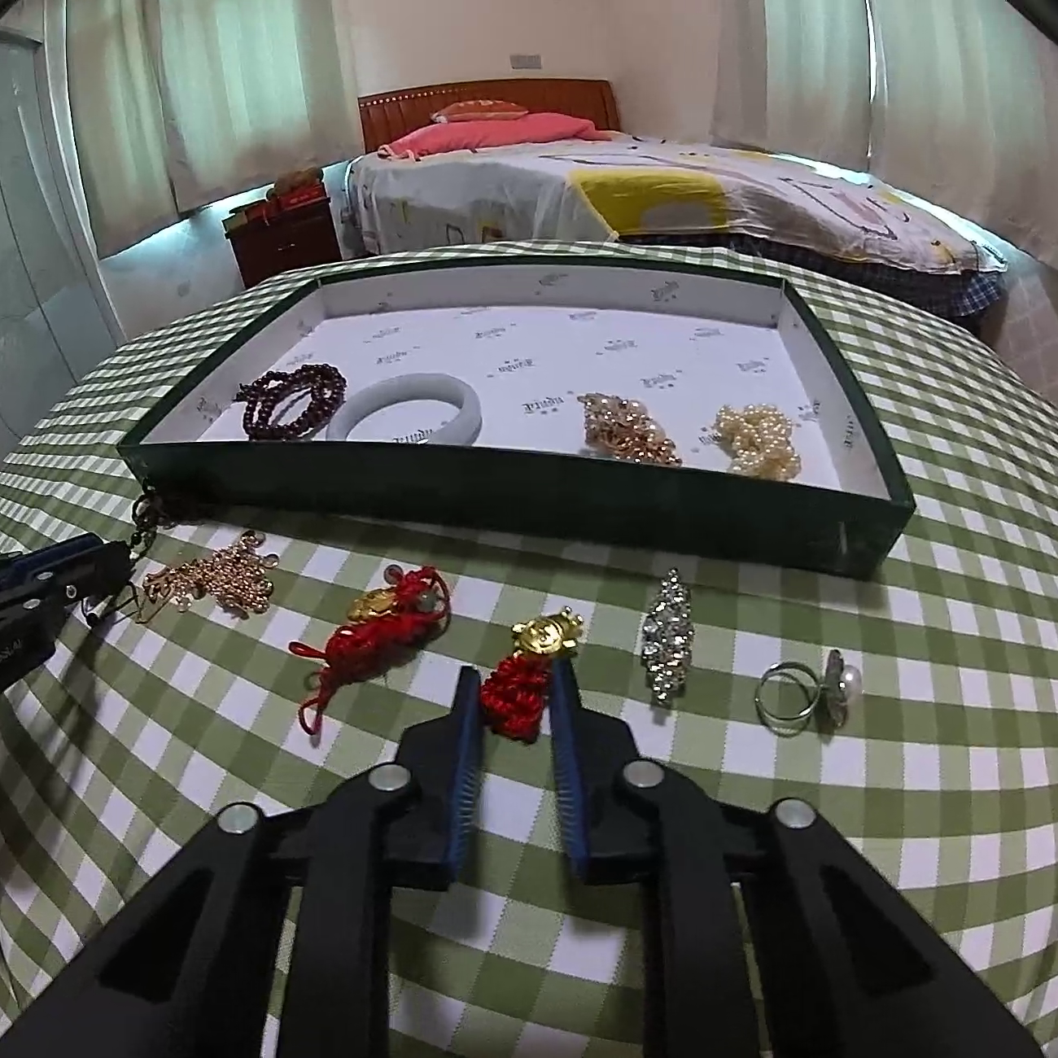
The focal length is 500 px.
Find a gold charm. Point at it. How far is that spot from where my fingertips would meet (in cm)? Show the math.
Where the fingertips would meet: at (516, 696), depth ≈ 12.9 cm
Gold charm: at (553, 633), depth ≈ 13.7 cm
Ahead = object depth - fingertip depth = 13.7 - 12.9 = 0.8 cm
Right of the fingertips ≈ 1.0 cm
Down from the fingertips ≈ -1.6 cm
Total distance = sqrt(ahead^2 + right^2 + down^2) = sqrt(0.8^2 + 1.0^2 + (-1.6)^2) = 2.0 cm
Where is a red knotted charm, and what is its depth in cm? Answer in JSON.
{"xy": [513, 696], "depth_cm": 12.2}
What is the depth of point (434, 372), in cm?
25.0
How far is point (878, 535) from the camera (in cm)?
12.4
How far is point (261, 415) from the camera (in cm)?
23.2
